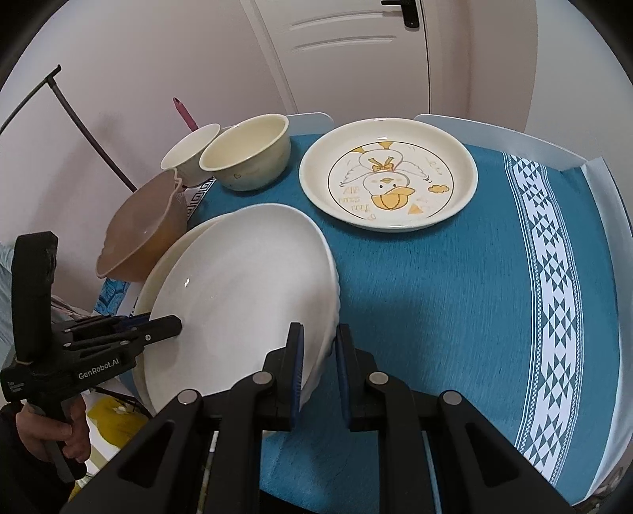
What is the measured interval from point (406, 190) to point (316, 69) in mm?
1159

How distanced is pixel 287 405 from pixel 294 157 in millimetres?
291

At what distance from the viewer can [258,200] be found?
0.27m

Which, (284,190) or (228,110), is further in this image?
(228,110)

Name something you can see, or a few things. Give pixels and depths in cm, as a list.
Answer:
- duck-patterned plate (387, 174): 23.1 cm
- white plate (245, 293): 16.9 cm
- cream plate (169, 253): 21.4 cm

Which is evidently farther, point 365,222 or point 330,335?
point 365,222

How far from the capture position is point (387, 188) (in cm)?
22.3

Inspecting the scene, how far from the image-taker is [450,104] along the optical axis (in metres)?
0.83

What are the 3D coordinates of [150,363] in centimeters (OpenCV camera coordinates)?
(-13.2, 7.4, 14.5)

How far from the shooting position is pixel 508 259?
163 millimetres

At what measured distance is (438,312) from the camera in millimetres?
165

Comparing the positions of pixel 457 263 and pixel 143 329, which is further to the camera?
pixel 457 263

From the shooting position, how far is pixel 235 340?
15.6 cm

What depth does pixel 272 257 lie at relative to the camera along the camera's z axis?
0.552 ft

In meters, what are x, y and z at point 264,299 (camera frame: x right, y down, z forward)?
(-0.037, 0.021, 0.162)

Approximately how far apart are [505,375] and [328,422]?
0.14 meters

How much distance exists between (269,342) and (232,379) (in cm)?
3.8

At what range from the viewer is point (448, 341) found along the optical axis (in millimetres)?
154
